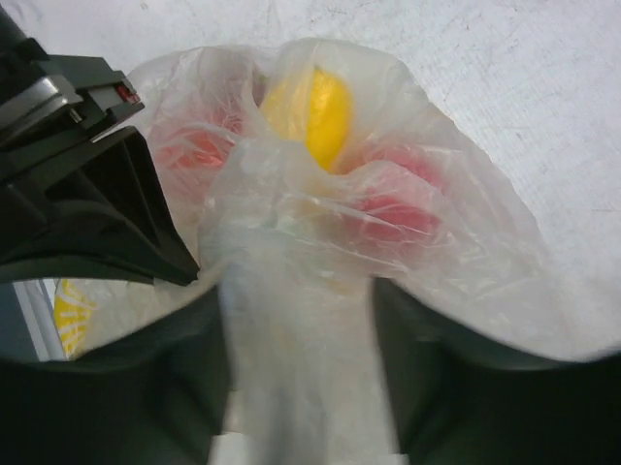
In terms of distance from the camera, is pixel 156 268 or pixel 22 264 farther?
pixel 156 268

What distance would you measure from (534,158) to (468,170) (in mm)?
52

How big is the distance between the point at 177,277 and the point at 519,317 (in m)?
0.240

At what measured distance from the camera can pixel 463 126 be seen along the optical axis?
302 millimetres

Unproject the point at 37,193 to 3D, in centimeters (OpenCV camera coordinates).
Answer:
(-6.3, -0.9, 8.8)

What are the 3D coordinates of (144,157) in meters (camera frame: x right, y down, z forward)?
(-0.075, -0.034, 0.175)

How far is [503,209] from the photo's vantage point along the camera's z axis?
0.287m

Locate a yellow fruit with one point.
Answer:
[315, 112]

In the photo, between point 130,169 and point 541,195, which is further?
point 541,195

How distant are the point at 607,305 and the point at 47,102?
337mm

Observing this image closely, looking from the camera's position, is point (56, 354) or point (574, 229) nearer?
point (574, 229)

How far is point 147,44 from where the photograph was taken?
36.4cm

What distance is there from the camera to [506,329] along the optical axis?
27.6 cm

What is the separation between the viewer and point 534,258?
0.918 ft

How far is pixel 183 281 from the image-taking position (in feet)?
0.614

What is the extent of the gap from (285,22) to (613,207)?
30.4 cm

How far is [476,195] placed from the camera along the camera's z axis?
287mm

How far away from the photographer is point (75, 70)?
113 millimetres
